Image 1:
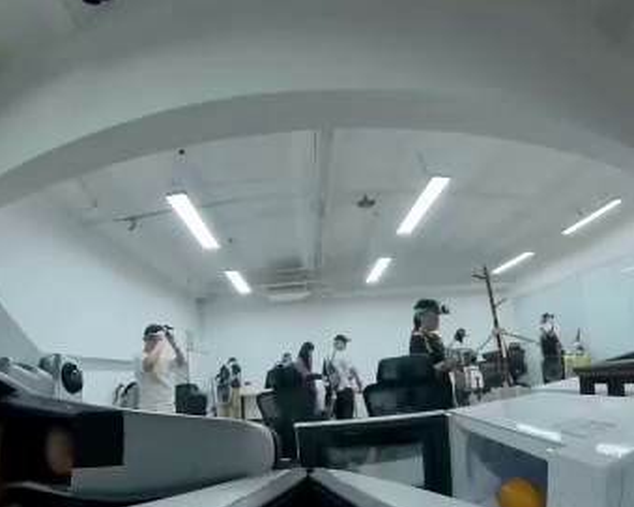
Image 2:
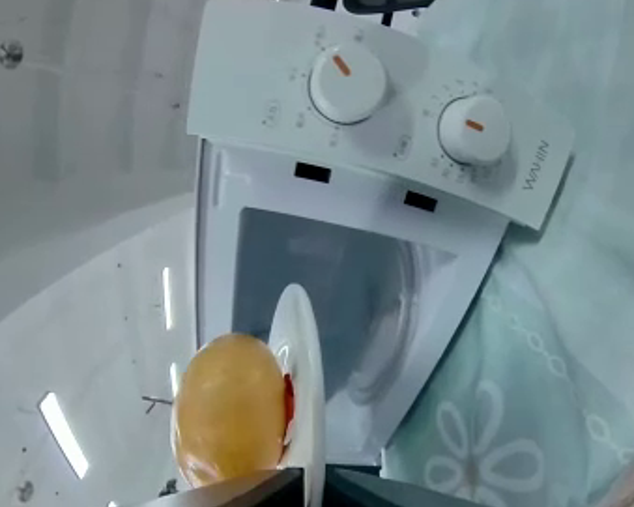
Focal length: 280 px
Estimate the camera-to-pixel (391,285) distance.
0.33 m
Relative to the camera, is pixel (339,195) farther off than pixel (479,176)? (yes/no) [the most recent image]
yes
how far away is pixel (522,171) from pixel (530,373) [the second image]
0.14 m
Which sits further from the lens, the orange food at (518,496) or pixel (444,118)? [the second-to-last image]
pixel (444,118)
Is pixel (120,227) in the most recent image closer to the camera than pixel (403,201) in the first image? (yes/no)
yes
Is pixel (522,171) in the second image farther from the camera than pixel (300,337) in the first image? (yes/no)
no
